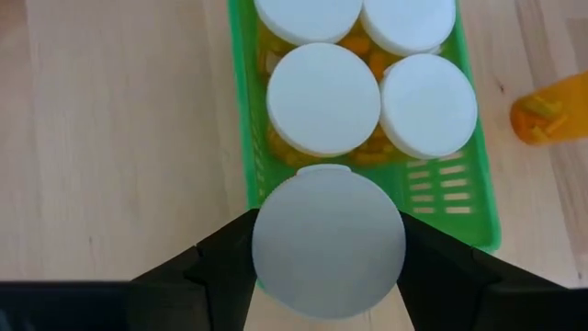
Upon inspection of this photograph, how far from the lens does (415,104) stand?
0.407ft

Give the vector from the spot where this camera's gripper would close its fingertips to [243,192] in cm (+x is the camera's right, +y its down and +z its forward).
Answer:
(-4.1, -0.5, 6.6)

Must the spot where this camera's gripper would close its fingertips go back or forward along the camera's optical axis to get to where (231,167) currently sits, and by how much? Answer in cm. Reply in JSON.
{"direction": "forward", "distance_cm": 6.7}

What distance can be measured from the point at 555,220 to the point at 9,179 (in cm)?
34.4

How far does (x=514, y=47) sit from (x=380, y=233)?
0.23 meters

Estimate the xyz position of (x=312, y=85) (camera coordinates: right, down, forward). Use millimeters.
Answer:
(6, -33, 118)

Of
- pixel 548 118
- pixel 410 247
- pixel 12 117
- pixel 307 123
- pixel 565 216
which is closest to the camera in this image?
pixel 410 247

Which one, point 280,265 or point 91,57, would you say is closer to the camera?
point 280,265

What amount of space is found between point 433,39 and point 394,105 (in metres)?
0.04

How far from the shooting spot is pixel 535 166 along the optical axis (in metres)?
0.22

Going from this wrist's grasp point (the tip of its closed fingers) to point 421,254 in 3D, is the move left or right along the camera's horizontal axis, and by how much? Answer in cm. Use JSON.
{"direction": "right", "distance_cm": 2.2}

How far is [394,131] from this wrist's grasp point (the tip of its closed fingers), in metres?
0.05

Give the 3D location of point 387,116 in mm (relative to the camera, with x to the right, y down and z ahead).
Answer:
(37, -21, 123)

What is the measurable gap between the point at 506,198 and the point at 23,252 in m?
0.29

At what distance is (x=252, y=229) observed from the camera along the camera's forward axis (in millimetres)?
87

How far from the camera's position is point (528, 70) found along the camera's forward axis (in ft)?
0.74

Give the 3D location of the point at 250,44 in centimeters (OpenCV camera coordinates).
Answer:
(-2.1, -5.6, 13.3)

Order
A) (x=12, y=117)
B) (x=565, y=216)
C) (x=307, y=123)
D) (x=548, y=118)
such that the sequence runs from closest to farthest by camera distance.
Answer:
(x=307, y=123) < (x=12, y=117) < (x=548, y=118) < (x=565, y=216)

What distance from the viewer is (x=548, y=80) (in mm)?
227

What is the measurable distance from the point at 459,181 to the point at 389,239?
0.283 ft

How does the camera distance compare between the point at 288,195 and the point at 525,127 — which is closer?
the point at 288,195

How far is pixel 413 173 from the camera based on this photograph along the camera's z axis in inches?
6.95

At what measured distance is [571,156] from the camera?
0.22 metres

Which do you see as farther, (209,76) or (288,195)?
(209,76)

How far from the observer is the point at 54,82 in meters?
0.16

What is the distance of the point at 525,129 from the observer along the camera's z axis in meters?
0.21

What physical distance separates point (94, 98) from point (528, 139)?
0.29 metres
